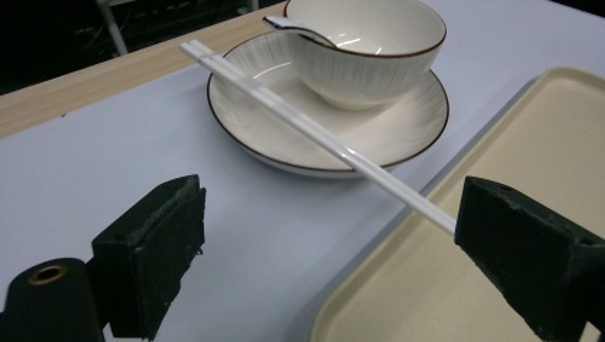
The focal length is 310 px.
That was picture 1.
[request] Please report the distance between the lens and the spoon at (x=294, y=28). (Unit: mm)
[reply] It's roughly 173 millimeters from the lens.
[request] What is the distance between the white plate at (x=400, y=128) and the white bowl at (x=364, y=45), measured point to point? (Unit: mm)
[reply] They're about 82 millimeters apart.
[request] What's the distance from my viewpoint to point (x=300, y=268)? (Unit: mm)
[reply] About 180 millimeters.
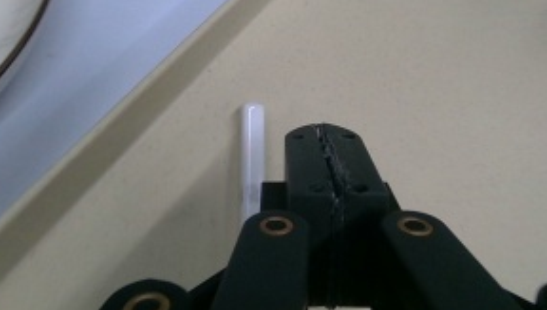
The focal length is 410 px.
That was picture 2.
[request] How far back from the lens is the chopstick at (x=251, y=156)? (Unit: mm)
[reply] Its depth is about 140 millimeters.
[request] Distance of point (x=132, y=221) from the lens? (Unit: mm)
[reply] 126 millimeters.
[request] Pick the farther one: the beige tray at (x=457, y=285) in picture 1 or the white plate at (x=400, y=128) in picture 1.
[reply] Probably the white plate.
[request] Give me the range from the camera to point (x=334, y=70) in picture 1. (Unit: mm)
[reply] The depth is 198 millimeters.
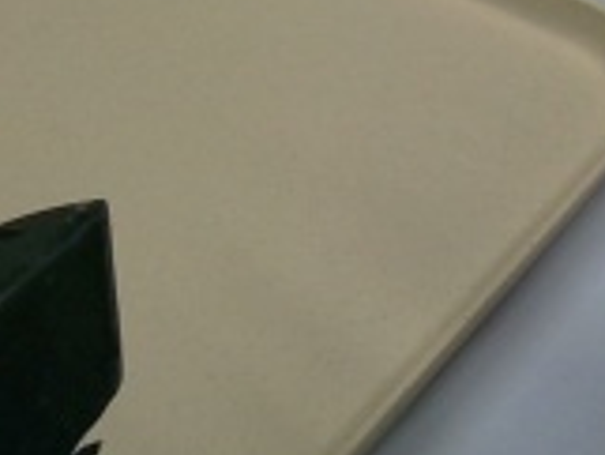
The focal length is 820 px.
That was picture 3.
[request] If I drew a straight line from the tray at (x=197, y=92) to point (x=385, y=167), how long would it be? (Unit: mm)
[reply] It's about 63 millimeters.
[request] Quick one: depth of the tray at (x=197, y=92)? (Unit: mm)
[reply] Depth: 236 millimeters.
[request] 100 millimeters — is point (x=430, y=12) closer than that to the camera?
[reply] no
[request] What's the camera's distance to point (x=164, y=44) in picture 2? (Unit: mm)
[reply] Somewhere near 156 millimeters.
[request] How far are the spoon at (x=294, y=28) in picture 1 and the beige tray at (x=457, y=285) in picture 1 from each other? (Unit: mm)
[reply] It's about 171 millimeters.
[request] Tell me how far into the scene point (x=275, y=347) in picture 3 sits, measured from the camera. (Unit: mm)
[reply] Somewhere near 183 millimeters.
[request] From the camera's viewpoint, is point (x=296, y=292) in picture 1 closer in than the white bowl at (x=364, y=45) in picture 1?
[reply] yes
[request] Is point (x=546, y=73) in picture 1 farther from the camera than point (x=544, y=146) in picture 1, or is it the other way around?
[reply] Point (x=546, y=73) in picture 1 is farther.
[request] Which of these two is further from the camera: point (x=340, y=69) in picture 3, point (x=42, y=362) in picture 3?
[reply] I'd go with point (x=340, y=69) in picture 3.
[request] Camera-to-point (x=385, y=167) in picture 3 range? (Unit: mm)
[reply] It's about 207 millimeters away.
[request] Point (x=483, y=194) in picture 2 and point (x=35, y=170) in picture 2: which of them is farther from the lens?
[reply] Probably point (x=483, y=194) in picture 2.
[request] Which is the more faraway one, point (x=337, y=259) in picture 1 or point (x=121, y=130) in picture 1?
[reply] Point (x=121, y=130) in picture 1, it's more distant.
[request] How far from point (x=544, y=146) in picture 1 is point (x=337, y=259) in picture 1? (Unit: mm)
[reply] Estimated: 202 millimeters.
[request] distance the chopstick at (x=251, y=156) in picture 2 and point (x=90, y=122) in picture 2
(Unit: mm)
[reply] I'd say 55 millimeters.
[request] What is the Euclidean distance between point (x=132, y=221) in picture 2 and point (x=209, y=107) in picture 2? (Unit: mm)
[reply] Estimated: 46 millimeters.
